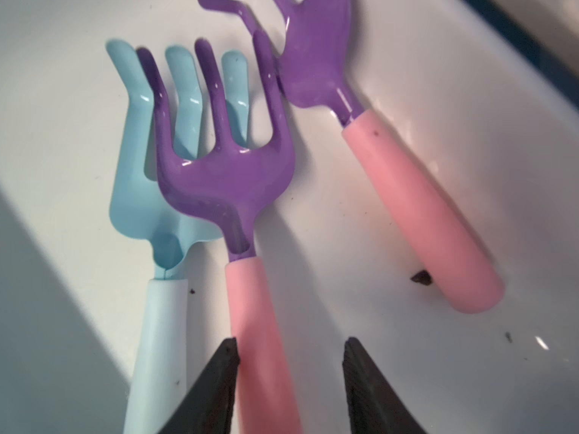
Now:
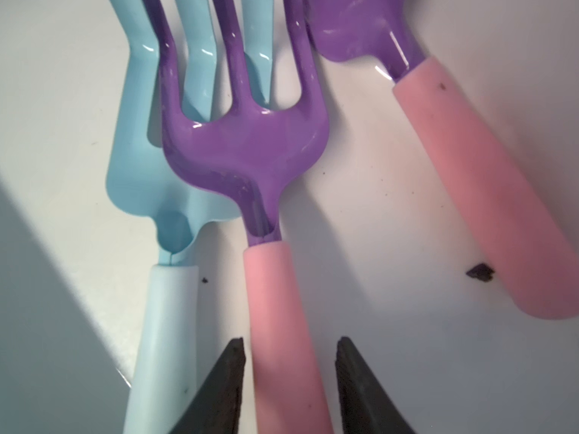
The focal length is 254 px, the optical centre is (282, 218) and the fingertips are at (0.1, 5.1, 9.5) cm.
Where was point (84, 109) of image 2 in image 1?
[88, 148]
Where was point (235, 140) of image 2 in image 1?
[218, 174]
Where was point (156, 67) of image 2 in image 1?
[152, 113]
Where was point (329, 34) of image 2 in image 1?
[294, 85]
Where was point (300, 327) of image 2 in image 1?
[271, 327]
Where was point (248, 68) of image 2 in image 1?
[229, 113]
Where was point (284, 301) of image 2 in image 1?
[258, 307]
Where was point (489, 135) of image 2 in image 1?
[416, 170]
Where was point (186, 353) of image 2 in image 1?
[178, 352]
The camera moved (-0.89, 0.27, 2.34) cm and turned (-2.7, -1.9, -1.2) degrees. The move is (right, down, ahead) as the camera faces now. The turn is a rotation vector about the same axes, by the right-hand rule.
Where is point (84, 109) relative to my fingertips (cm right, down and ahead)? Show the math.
In image 1: (88, 148)
Lens distortion: small, but non-square pixels can throw off triangulation
Estimated depth: about 12.3 cm
Right of the camera: about -9.6 cm
Down from the camera: about -4.9 cm
Offset = (right, down, depth) - fingertips = (-9.6, -4.9, 12.3) - (0.1, 5.1, 9.5) = (-9.7, -10.0, 2.8) cm
Between the fingers? no
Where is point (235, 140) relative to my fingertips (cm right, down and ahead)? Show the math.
In image 1: (218, 174)
Lens distortion: small, but non-square pixels can throw off triangulation
Estimated depth: about 10.5 cm
Right of the camera: about -2.0 cm
Down from the camera: about -3.0 cm
Offset = (right, down, depth) - fingertips = (-2.0, -3.0, 10.5) - (0.1, 5.1, 9.5) = (-2.1, -8.1, 1.0) cm
Between the fingers? no
